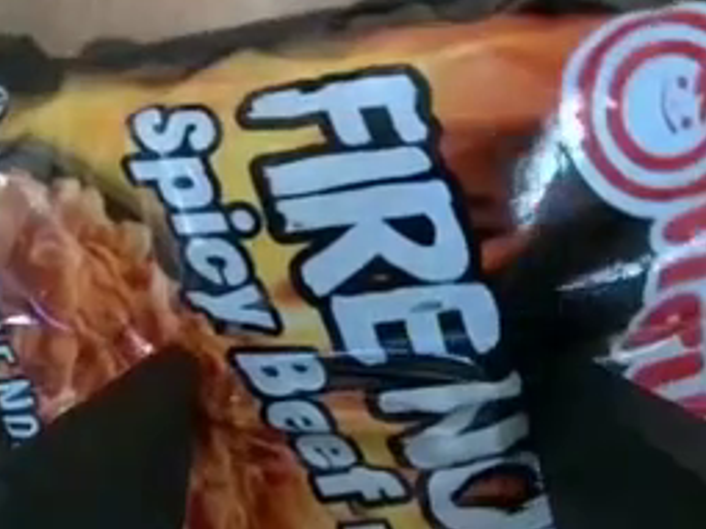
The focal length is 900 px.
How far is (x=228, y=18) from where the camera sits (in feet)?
0.416

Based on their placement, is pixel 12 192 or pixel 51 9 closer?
pixel 12 192

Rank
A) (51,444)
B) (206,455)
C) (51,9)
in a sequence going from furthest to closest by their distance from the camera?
1. (51,9)
2. (206,455)
3. (51,444)

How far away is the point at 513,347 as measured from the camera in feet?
0.307

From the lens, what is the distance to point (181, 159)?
0.295 ft

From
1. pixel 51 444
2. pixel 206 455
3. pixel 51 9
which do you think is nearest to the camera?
pixel 51 444

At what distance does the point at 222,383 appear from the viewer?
0.094 m

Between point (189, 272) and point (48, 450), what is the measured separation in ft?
0.081

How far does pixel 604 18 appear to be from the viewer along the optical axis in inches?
3.53

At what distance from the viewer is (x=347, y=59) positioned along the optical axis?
89 millimetres

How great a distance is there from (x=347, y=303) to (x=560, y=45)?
0.033 meters

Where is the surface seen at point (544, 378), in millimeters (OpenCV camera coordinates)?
(20, 12, 95)

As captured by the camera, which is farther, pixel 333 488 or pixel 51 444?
pixel 333 488

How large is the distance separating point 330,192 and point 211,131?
0.014 metres

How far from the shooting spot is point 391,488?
0.317ft

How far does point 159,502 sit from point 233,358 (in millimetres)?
17

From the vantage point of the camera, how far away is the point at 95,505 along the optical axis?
0.068 meters

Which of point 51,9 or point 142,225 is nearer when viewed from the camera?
point 142,225

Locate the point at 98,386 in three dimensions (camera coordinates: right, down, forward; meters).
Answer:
(-0.028, 0.013, 0.096)

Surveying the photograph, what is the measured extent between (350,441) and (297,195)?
2.7 centimetres

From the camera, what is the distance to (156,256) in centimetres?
9.2

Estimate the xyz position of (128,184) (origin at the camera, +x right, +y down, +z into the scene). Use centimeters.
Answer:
(-2.4, -0.8, 9.1)
